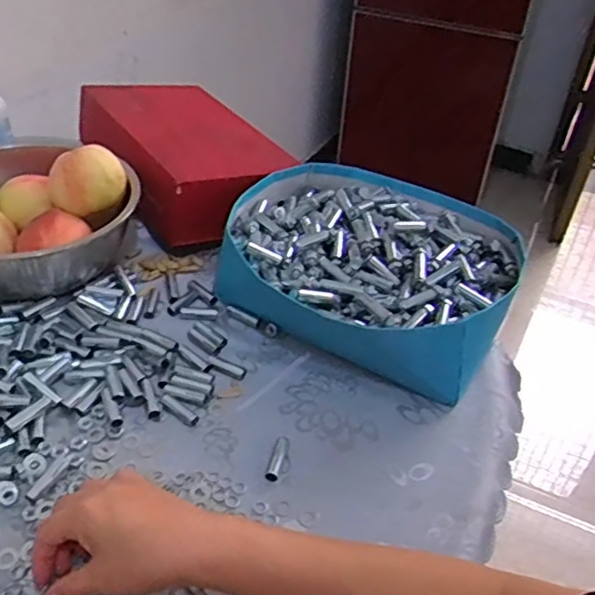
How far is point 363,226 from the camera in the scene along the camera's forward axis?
676mm

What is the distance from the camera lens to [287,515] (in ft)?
1.640

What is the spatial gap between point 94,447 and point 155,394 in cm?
7.0

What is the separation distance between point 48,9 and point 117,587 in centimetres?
100.1

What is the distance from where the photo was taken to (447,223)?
683 millimetres

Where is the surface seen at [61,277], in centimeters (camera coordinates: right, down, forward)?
(-24.5, -2.1, 65.8)

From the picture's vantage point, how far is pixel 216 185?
71.0 centimetres

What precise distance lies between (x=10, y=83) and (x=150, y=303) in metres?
0.613

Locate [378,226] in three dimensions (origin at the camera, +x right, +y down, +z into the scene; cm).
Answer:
(8.8, -7.6, 68.5)

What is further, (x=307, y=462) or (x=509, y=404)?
(x=509, y=404)

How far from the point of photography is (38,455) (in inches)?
20.25

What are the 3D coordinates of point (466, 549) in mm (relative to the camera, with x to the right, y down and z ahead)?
(130, 193, 488)

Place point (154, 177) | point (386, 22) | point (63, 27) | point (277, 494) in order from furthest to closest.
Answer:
1. point (386, 22)
2. point (63, 27)
3. point (154, 177)
4. point (277, 494)

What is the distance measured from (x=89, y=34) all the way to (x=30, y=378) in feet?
2.688

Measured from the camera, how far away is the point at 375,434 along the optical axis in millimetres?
569

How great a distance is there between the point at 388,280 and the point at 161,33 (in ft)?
5.019

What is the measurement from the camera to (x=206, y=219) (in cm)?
71.1

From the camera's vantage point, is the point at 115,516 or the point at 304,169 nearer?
the point at 115,516

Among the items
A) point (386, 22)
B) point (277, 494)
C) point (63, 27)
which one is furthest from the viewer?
point (386, 22)

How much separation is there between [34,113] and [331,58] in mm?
1334

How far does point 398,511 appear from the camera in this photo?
1.660 ft

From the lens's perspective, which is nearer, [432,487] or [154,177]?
[432,487]

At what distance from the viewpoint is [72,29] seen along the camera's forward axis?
1.122m
